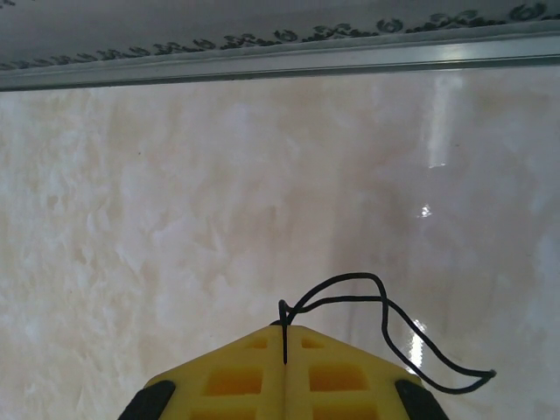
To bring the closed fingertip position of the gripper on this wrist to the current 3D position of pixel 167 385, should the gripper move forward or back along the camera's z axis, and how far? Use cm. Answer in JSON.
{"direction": "back", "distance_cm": 3.1}

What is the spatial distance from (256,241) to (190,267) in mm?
47

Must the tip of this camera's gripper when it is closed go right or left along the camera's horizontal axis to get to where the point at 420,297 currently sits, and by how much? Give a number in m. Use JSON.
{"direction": "right", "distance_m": 0.059}

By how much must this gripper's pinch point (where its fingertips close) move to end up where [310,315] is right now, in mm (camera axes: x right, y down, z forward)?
(14, 14, 75)

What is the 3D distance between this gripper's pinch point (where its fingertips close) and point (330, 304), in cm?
7.4

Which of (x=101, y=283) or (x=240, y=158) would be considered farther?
(x=101, y=283)

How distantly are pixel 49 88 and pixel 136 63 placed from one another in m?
0.069

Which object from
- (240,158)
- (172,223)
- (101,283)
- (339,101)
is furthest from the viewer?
(101,283)

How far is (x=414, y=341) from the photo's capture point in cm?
14.8

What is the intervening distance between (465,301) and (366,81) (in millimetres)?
101

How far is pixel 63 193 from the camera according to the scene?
0.243m

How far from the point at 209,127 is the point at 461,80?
121 millimetres

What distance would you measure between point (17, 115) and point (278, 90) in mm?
223

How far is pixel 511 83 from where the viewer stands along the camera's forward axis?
0.417 feet

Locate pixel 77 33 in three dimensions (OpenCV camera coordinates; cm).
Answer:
(-13.8, -12.3, 23.2)

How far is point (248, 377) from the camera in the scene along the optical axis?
71 mm

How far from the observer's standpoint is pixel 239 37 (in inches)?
8.43

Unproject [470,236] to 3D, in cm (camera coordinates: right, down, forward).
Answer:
(7.5, 0.9, 13.5)

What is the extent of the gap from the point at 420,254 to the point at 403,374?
0.087m

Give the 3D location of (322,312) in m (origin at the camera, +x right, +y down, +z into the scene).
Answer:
(0.020, 0.047, 0.165)

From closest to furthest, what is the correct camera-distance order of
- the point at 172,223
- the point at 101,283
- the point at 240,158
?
the point at 240,158, the point at 172,223, the point at 101,283

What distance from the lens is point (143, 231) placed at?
0.694 ft

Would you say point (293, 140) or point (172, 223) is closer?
point (293, 140)

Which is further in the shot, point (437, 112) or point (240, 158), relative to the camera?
point (240, 158)

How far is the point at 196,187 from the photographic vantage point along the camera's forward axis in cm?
19.2

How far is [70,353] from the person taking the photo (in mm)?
250

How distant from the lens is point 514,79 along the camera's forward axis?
0.127 meters
